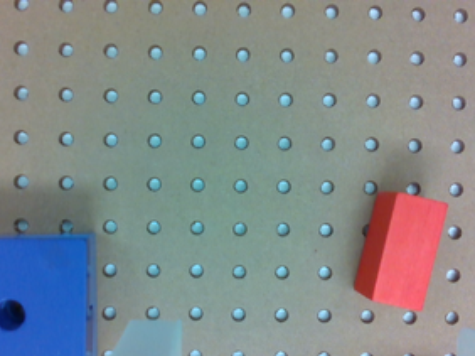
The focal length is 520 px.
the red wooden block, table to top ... 3 centimeters
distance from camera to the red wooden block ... 28 centimeters
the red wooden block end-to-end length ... 6 centimeters
